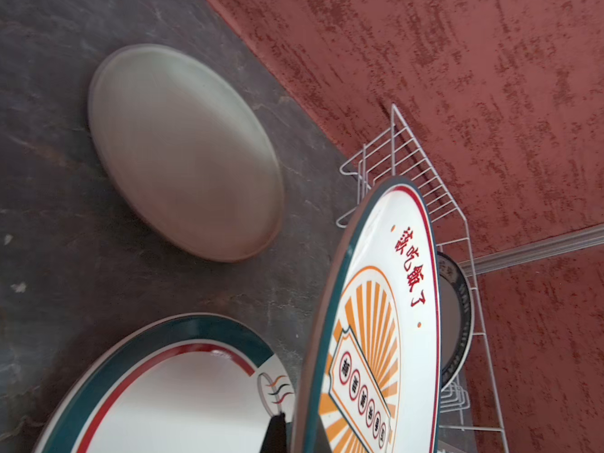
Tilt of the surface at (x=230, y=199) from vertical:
88°
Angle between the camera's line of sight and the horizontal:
35°
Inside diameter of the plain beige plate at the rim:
190 millimetres
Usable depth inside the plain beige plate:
16 millimetres
